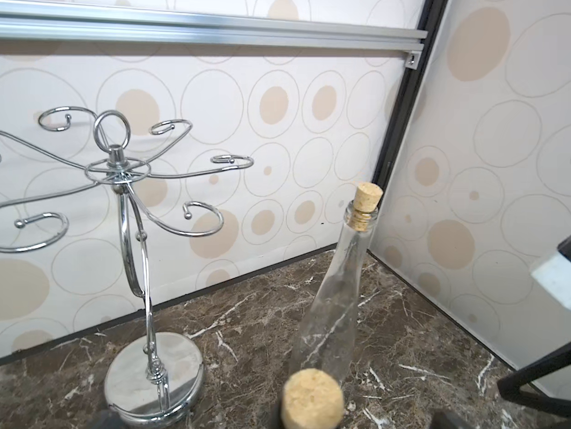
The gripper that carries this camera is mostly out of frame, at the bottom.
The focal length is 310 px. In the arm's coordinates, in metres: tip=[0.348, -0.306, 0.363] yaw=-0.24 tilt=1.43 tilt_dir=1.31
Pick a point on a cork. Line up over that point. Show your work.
Cork: pixel (312, 407)
Going straight down, the gripper lands: below the image
Error right in the image ≈ 0.015 m
Error up in the image ≈ 0.011 m
Image right, in the arm's axes = (cos(yaw), sin(yaw)) = (cos(-0.24), sin(-0.24)) = (0.971, -0.238)
Image up, in the arm's axes = (-sin(yaw), cos(yaw)) = (0.238, 0.971)
Move = error right · image right + error up · image up = 0.015 · (0.971, -0.238) + 0.011 · (0.238, 0.971) = (0.017, 0.007) m
Goal = tip + move = (0.348, -0.306) + (0.017, 0.007) = (0.365, -0.299) m
Distance to move = √(0.017² + 0.007²) = 0.018 m
Lined up before moving (within 0.02 m)? 0.018 < 0.02, so yes
